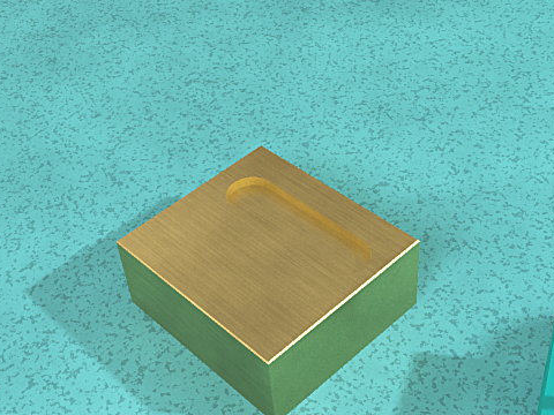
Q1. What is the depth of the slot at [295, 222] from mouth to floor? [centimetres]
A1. About 0.5cm

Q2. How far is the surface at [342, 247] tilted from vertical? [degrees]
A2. About 90 degrees

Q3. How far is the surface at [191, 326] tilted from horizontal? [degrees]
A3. About 90 degrees

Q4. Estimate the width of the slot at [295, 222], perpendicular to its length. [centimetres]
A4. About 2.1cm

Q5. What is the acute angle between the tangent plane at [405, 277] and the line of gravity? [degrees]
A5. About 0 degrees

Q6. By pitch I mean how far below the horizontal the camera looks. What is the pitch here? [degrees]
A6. About 43 degrees

